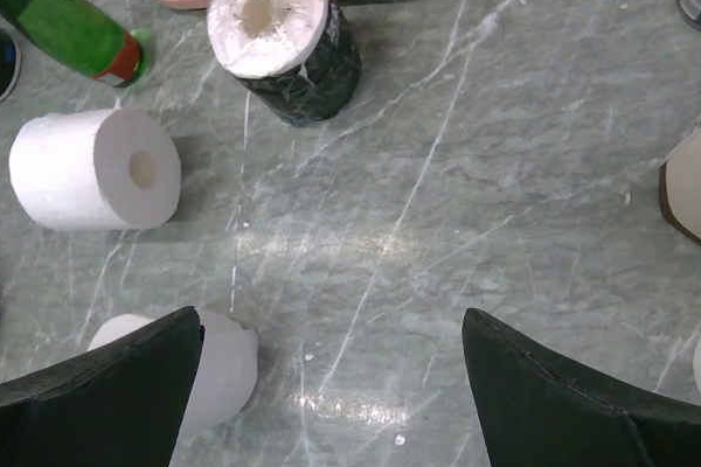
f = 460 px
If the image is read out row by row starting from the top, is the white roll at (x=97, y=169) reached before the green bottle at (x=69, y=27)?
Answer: no
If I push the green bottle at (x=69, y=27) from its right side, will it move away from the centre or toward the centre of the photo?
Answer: away from the centre
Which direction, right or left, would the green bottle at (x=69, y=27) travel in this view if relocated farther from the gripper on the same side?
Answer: left
